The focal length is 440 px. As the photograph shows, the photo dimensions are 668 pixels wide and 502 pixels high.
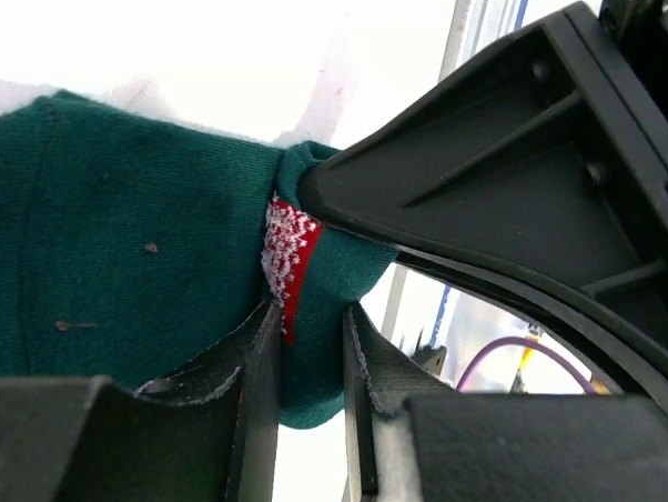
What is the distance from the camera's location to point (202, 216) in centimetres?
11.7

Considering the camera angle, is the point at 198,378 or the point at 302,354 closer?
the point at 198,378

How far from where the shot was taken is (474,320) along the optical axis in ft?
1.307

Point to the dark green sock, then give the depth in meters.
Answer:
(113,272), 0.102 meters

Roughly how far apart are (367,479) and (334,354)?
0.068 meters

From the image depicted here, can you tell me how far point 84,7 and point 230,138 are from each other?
0.045 m

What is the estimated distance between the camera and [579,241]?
0.097 m

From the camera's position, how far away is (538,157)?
0.345ft

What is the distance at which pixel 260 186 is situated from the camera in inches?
5.12

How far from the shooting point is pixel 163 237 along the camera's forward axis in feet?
0.362

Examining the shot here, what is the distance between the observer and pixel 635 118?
85 mm

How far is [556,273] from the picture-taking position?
0.318 feet

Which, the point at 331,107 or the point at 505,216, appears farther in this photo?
the point at 331,107

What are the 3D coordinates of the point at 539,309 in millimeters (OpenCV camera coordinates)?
(57, 16, 119)

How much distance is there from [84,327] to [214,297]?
1.44 inches

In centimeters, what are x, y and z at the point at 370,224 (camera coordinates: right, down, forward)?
(1.0, -0.7, 11.8)

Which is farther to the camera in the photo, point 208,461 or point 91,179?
point 91,179

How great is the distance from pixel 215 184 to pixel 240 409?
0.062m
